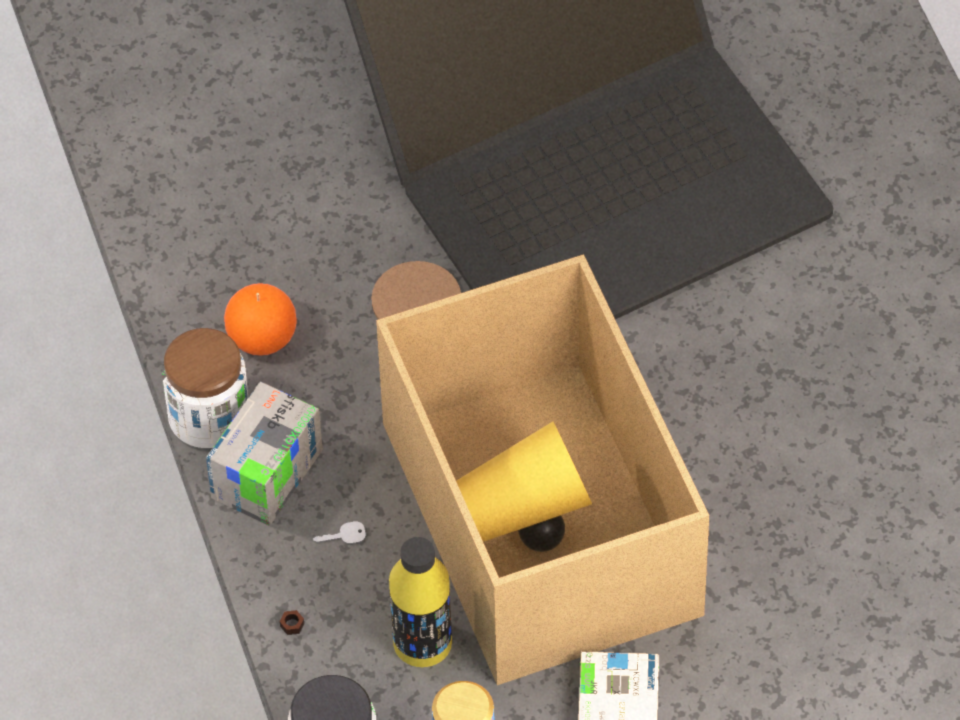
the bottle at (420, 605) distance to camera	3.76 m
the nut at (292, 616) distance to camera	3.88 m
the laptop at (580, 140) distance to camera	4.17 m
